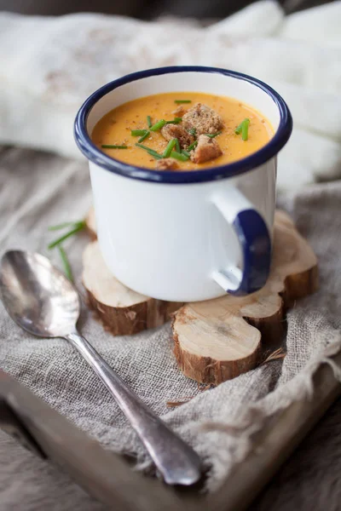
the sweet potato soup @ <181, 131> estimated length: 7.5 cm.
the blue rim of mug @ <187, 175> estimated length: 8.3 cm.
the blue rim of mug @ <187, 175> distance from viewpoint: 32.8 cm.
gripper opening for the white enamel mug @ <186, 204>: 9.4 cm.
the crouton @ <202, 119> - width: 1.7 cm.
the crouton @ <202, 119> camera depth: 37.0 cm.
